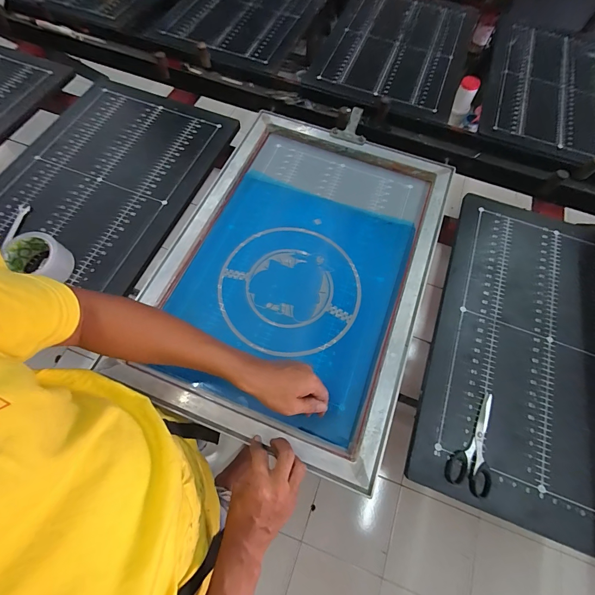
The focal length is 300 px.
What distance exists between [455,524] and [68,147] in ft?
5.764

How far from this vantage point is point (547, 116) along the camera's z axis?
79.6cm

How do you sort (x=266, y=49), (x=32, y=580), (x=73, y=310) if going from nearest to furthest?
(x=32, y=580), (x=73, y=310), (x=266, y=49)

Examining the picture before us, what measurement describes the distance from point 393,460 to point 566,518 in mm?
872

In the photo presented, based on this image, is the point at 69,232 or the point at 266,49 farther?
the point at 266,49

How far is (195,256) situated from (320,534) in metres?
1.186

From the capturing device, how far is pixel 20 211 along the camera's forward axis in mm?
626

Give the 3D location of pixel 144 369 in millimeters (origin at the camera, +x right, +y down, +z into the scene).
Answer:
(-252, 118, 497)

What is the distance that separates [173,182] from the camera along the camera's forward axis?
0.664 metres

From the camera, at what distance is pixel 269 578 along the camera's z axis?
1.102m

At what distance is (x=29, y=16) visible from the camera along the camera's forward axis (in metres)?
0.883

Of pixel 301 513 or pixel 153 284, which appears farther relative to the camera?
pixel 301 513

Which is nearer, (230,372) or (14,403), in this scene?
(14,403)

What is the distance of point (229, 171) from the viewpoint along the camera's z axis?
64.6cm

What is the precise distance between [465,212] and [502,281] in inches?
6.98

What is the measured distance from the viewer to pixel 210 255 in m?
0.591

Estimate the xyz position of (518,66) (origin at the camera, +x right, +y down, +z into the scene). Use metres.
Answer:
(0.650, -0.680, 0.891)

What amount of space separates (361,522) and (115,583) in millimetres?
1247

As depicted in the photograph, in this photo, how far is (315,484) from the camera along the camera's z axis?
1214 millimetres

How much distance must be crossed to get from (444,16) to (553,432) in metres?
1.278

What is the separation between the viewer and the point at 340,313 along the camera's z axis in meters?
0.556

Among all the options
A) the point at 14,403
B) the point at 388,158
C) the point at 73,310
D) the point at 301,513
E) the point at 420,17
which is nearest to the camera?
the point at 14,403

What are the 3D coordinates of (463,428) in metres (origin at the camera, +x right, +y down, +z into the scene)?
(0.269, 0.212, 0.490)
